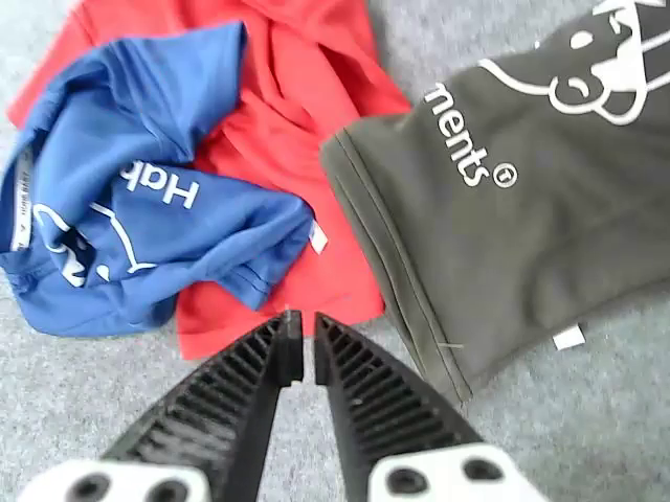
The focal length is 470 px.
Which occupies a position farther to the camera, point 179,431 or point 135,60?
point 135,60

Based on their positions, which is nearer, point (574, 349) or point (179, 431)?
point (179, 431)

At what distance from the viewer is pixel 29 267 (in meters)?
0.330

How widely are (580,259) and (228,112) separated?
0.225m

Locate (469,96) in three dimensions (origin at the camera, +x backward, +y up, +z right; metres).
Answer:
(-0.255, 0.084, 0.073)

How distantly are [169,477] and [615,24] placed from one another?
29.8 cm

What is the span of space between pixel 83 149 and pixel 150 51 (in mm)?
77

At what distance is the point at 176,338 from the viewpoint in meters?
0.345

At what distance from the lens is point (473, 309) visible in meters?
0.255

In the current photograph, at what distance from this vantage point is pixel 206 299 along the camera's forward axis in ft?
1.044

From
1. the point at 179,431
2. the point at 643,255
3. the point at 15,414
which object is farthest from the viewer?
the point at 15,414

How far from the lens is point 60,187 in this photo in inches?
11.25

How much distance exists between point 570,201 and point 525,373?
96mm

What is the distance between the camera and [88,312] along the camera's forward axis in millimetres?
328

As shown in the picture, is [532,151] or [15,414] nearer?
[532,151]

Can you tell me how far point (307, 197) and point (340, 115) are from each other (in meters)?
0.053

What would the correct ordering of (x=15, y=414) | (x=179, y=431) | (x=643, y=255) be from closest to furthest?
(x=179, y=431) < (x=643, y=255) < (x=15, y=414)

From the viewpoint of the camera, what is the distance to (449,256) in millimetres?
258

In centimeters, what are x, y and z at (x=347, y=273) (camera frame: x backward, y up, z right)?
(-28.4, -1.2, 0.8)

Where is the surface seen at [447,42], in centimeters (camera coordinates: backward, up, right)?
(-30.1, 13.4, 7.2)

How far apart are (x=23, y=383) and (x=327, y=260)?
0.982ft

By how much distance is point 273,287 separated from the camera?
300 millimetres

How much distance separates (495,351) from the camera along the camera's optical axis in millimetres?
252
